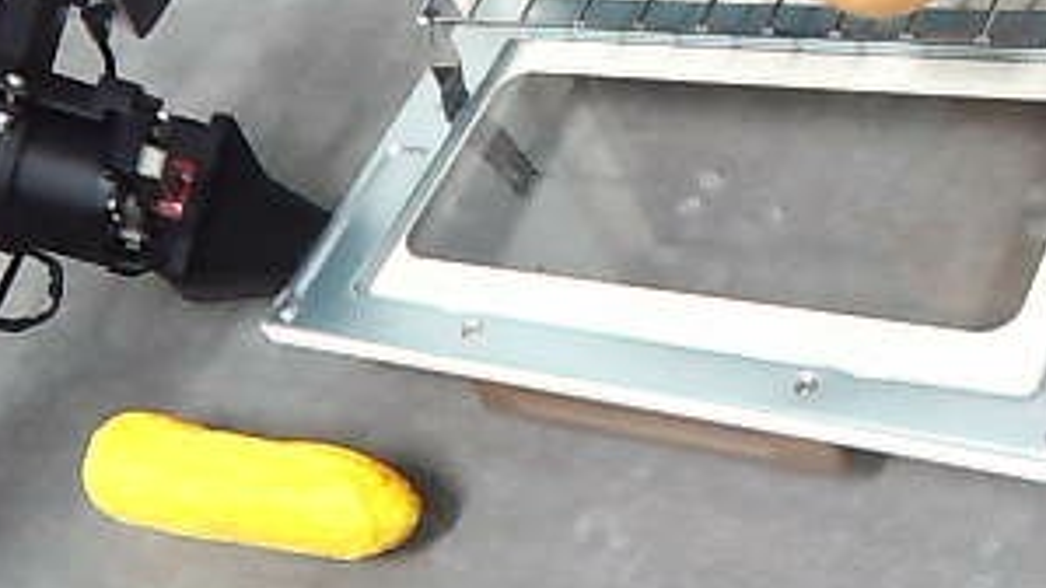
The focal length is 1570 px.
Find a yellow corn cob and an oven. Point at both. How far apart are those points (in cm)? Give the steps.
Yellow corn cob: at (162, 474), depth ≈ 53.5 cm
Oven: at (666, 187), depth ≈ 57.5 cm
Offset across the image ≈ 19.9 cm
Depth offset = 57.5 - 53.5 = 4.0 cm
Total distance = sqrt(offset across the image^2 + depth offset^2) = sqrt(19.9^2 + 4.0^2) = 20.3 cm
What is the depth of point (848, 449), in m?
0.486
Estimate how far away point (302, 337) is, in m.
0.548
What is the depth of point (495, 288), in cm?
53.3
